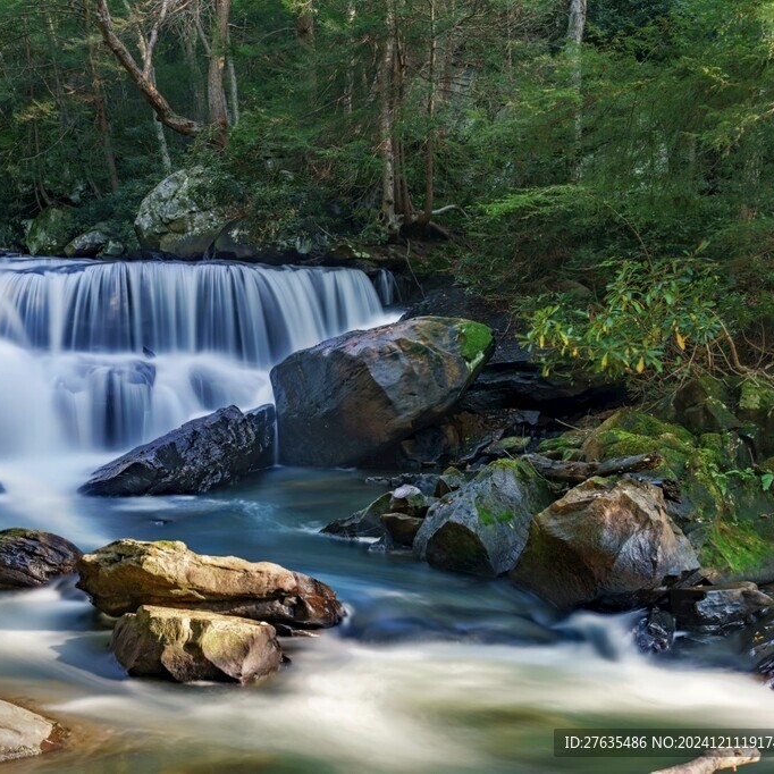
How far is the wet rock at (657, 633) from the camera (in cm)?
585.2
